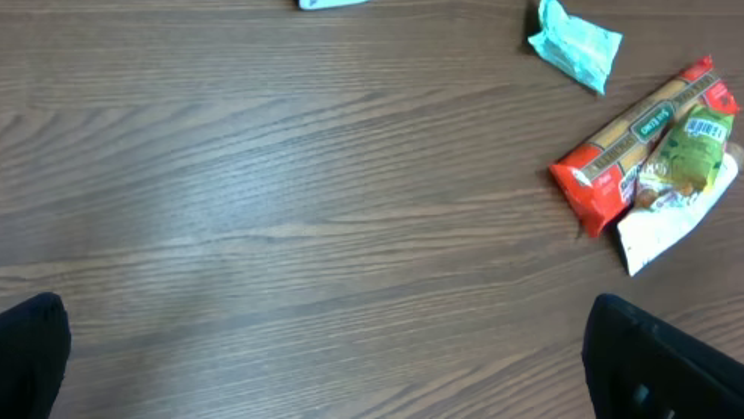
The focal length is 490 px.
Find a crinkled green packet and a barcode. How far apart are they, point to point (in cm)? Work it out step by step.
Crinkled green packet: at (573, 43), depth: about 56.8 cm
Barcode: at (700, 126), depth: about 53.8 cm
Gap in the image plane: about 16.0 cm
Depth gap = 56.8 - 53.8 = 3.0 cm
Distance = sqrt(gap in the image plane^2 + depth gap^2) = sqrt(16.0^2 + 3.0^2) = 16.3 cm
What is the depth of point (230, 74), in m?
0.46
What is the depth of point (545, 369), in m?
0.50
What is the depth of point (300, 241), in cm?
45.3
